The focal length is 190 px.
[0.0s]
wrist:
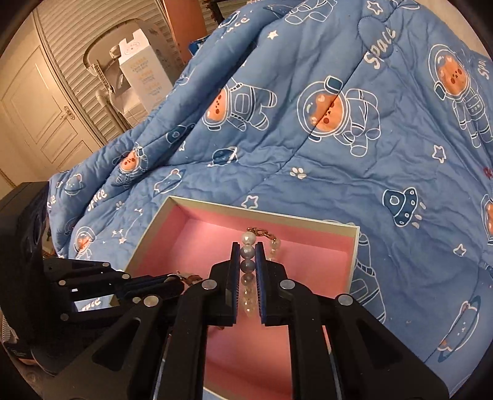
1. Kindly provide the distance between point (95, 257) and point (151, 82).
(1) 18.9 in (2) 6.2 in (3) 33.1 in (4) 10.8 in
(1)
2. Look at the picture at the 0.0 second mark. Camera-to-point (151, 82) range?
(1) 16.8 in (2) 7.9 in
(1)
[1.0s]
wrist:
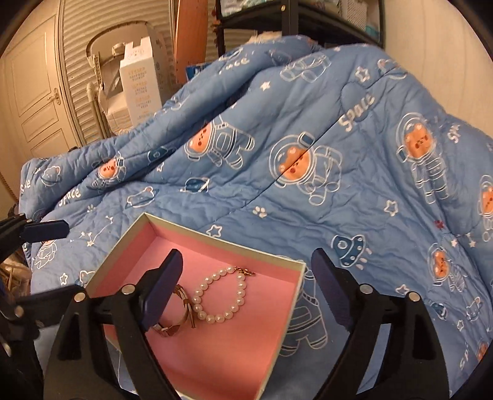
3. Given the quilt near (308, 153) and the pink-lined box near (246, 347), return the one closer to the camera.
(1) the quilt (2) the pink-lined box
(2)
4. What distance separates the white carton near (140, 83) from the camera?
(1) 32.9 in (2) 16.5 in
(2)
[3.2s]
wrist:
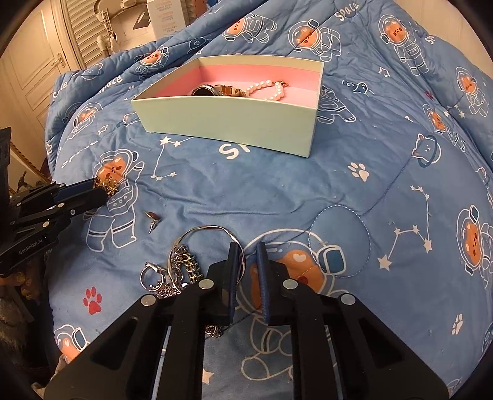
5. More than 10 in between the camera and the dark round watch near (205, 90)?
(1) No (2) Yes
(1)
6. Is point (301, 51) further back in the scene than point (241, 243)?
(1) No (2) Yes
(2)
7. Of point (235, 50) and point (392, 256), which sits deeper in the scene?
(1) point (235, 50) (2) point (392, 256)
(1)
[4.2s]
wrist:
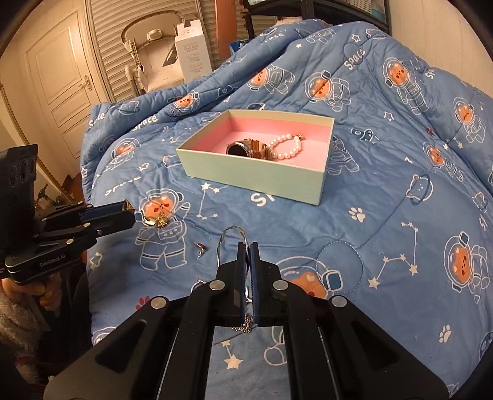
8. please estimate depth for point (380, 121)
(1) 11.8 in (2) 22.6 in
(1)
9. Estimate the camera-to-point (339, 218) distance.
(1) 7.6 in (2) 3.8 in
(1)
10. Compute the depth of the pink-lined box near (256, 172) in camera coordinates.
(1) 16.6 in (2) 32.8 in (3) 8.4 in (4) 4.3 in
(3)
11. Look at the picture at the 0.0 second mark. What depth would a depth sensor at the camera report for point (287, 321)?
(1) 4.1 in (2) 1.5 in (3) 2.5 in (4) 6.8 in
(3)
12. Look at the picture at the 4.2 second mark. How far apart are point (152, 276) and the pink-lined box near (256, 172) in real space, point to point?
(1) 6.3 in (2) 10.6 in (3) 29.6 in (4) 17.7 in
(1)
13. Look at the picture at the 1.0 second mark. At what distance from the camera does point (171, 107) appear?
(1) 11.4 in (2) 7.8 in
(1)
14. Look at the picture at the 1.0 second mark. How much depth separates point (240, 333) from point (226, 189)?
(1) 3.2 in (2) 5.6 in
(2)
